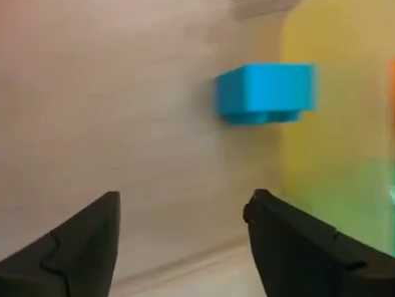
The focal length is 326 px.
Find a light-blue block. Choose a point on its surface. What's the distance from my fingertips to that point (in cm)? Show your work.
Where the fingertips would meet: pixel (184, 203), depth: about 11.0 cm
Light-blue block: pixel (264, 94), depth: about 13.0 cm
Ahead = object depth - fingertip depth = 13.0 - 11.0 = 2.0 cm
Right of the fingertips: about 3.4 cm
Down from the fingertips: about -4.0 cm
Total distance = sqrt(ahead^2 + right^2 + down^2) = sqrt(2.0^2 + 3.4^2 + (-4.0)^2) = 5.6 cm
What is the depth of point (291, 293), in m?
0.076
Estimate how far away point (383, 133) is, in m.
0.116
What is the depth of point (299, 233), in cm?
7.3
